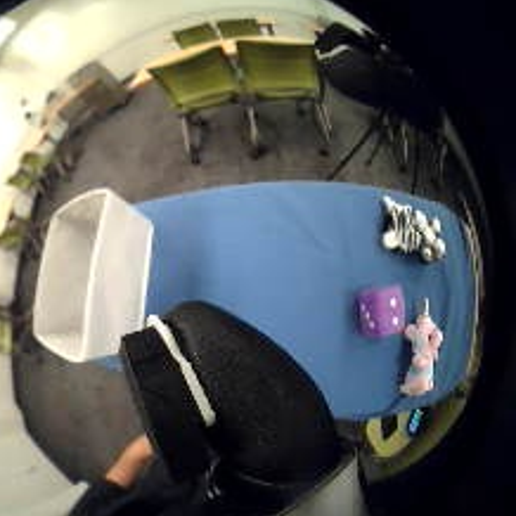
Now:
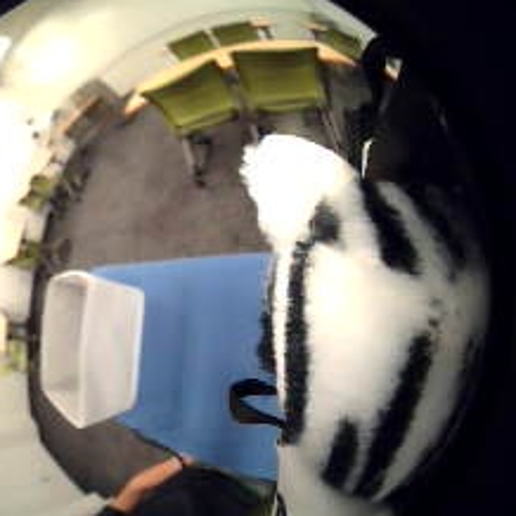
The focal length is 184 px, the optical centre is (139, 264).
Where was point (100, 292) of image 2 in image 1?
[115, 208]
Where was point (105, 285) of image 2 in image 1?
[119, 203]
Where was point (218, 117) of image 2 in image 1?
[219, 98]
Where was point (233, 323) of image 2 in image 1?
[246, 241]
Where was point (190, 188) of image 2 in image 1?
[186, 165]
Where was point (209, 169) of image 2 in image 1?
[204, 148]
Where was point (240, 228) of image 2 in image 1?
hidden
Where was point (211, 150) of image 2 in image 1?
[207, 132]
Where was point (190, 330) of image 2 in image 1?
[204, 253]
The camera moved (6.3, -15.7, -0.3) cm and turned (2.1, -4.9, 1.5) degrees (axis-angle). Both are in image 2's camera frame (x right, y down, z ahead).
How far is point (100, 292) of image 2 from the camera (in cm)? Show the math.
Same point in image 1: (115, 208)
Lens distortion: small
Corrected for the turn = (115, 208) rotated by (-2.1, 4.9, -1.5) degrees = (130, 216)
Parallax in y = 216 - 292 = -76 px
Pixels from centre = 216 - 264 = -48 px
Depth = (focal length × move down - pixels from centre × move ahead) / parallax = (184 × (-15.7) - (-48) × (-0.3)) / (-76) = (-2888.8 - 14.4) / (-76) = -2903.2 / (-76) = 38.2 cm
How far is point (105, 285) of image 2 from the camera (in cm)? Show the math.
Same point in image 1: (119, 203)
Lens distortion: small
Corrected for the turn = (119, 203) rotated by (-2.1, 4.9, -1.5) degrees = (133, 211)
Parallax in y = 211 - 285 = -74 px
Pixels from centre = 211 - 264 = -53 px
Depth = (focal length × move down - pixels from centre × move ahead) / parallax = (184 × (-15.7) - (-53) × (-0.3)) / (-74) = (-2888.8 - 15.9) / (-74) = -2904.7 / (-74) = 39.3 cm
